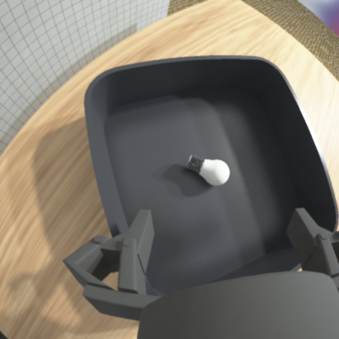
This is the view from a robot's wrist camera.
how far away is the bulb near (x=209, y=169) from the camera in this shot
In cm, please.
~16.5 cm
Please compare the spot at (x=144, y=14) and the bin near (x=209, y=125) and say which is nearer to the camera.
The bin near (x=209, y=125)
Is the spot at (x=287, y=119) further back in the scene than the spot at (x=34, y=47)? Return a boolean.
False
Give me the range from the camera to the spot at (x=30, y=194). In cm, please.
~16.2 cm
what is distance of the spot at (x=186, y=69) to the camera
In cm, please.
~16.1 cm
